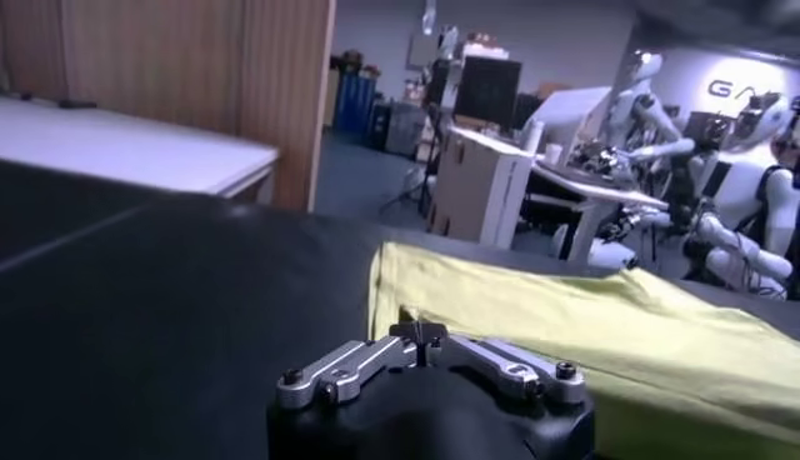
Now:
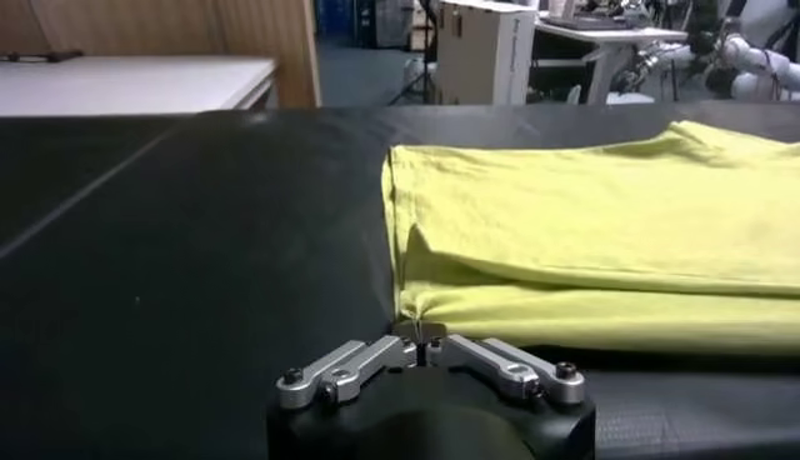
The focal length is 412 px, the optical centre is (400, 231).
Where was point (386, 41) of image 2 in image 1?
[395, 148]
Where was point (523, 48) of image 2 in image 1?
[516, 187]
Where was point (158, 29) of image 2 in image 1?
[178, 99]
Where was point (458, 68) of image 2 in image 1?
[454, 191]
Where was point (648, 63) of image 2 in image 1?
[631, 220]
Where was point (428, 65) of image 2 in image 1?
[428, 177]
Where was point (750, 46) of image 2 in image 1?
[723, 227]
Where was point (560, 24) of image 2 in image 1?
[554, 171]
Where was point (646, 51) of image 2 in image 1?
[630, 209]
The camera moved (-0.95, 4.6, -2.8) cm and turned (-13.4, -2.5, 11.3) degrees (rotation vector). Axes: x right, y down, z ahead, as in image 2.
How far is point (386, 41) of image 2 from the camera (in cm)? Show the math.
Same point in image 1: (395, 148)
Lens distortion: small
Corrected for the turn = (395, 148) rotated by (13.4, 2.5, -11.3) degrees = (386, 42)
Disparity in y = 42 - 41 = 1 px, too small to triangulate
Estimated depth: about 596.6 cm
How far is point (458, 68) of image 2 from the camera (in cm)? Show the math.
Same point in image 1: (454, 191)
Lens distortion: small
Corrected for the turn = (454, 191) rotated by (13.4, 2.5, -11.3) degrees = (457, 77)
Disparity in y = 77 - 68 = 9 px, too small to triangulate
Estimated depth: about 157.0 cm
